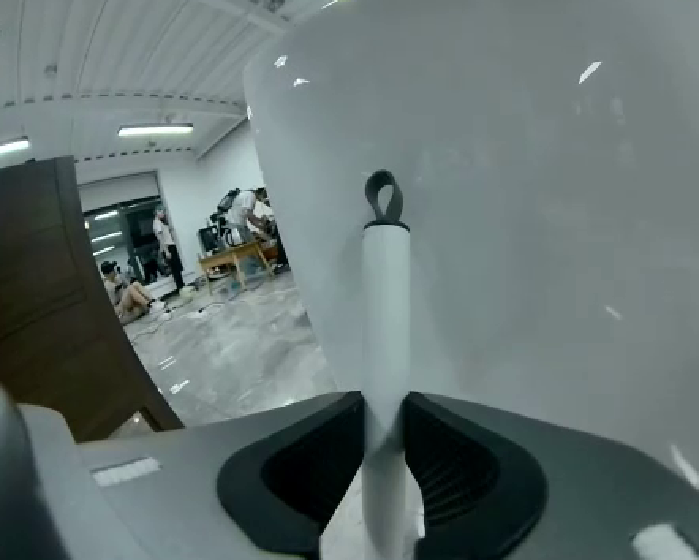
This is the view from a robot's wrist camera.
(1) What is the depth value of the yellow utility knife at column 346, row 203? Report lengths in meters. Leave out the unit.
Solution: no yellow utility knife in view
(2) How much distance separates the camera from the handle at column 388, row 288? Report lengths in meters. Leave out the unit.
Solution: 0.10
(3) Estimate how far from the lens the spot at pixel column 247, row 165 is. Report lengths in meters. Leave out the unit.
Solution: 3.95
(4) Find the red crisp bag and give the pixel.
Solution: not visible
